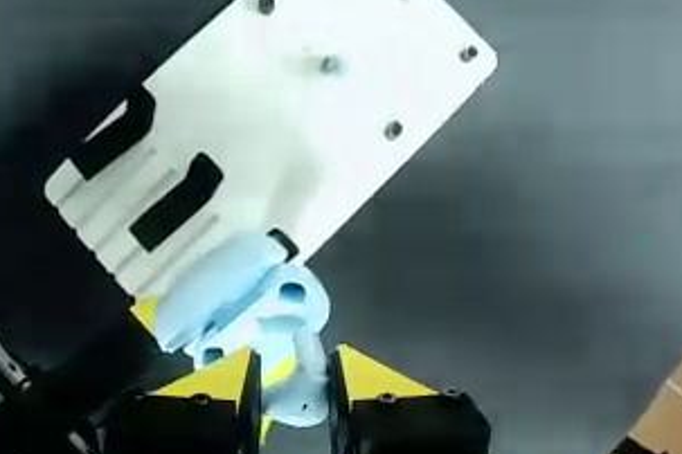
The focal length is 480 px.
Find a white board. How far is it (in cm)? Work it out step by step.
Location: (318, 88)
Opposite edges: (188, 43), (354, 215)
Apparent size = √((354 − 188)² + (215 − 43)²) = 239 px
Physical size ≈ 15.9 cm
Depth = focal length × physical size / apparent size = 480 × 15.9 / 239 = 31.9 cm
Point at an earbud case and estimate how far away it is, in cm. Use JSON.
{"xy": [230, 300], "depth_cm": 14.3}
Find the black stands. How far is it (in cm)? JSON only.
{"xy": [174, 201], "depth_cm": 27.6}
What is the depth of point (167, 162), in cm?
29.9
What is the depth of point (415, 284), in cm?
31.2
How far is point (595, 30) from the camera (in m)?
0.338
